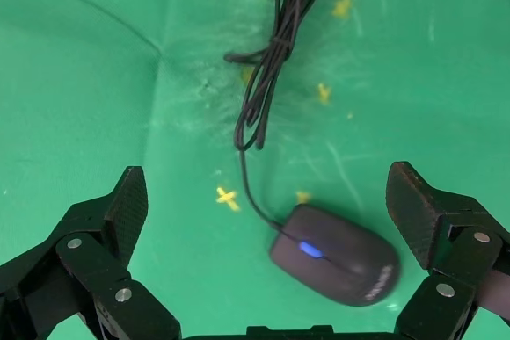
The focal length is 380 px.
Any idea how wide the mouse is in cm? Tell me briefly.
6.2 centimeters wide.
Let me know the depth of the mouse. Answer in cm. Tell me briefly.
29.1 centimeters or so.
